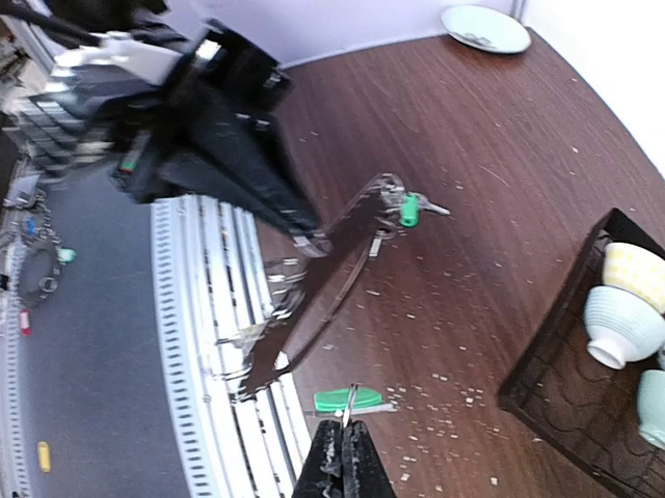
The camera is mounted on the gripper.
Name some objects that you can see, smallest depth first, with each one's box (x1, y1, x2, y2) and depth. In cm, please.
yellow checkered bowl: [603, 243, 665, 314], 29.5 cm
black plastic tray: [499, 209, 665, 498], 31.5 cm

